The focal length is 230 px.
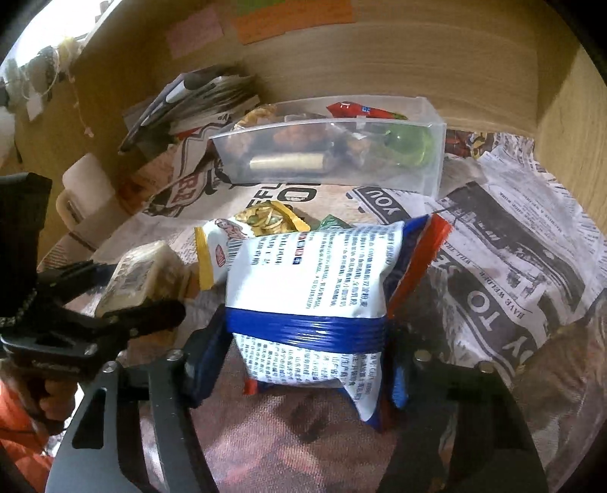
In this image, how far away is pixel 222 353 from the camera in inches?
3.45

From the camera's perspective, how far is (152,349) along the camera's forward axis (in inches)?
4.94

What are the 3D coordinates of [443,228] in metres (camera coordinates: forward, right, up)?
(0.079, 0.057, 0.009)

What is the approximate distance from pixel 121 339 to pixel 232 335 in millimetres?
65

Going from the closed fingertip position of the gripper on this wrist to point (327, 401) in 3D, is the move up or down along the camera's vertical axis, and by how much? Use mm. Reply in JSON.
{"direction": "down", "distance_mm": 36}

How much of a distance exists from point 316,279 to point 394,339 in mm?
42

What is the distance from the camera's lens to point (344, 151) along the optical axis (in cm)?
20.9

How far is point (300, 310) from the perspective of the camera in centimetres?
8.1

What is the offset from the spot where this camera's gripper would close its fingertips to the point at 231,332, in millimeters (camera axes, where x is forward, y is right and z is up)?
(-38, -29, 2)

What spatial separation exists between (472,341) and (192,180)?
38.1cm

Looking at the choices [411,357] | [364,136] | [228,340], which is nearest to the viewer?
[411,357]

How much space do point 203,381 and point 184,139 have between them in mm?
380

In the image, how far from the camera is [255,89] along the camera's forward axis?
35.7 centimetres

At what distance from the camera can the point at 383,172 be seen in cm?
20.8

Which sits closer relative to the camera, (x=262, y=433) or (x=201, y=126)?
(x=262, y=433)

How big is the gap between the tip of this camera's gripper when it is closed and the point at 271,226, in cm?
7.2

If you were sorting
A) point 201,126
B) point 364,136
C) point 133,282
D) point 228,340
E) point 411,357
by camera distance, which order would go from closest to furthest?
point 411,357, point 228,340, point 133,282, point 364,136, point 201,126

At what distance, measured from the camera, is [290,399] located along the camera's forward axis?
0.100 m

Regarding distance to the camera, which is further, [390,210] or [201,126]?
[201,126]

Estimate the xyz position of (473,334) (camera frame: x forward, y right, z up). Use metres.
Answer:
(0.094, 0.095, -0.045)

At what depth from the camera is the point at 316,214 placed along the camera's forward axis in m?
0.209

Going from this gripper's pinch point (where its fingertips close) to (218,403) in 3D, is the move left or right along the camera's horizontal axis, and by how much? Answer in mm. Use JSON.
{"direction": "left", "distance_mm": 46}

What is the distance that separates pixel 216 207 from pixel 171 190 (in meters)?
0.136

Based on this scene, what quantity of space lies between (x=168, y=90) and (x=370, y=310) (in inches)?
15.40

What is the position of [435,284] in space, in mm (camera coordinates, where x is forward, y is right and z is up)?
(127, 86, -21)

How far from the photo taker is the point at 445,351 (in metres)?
0.094
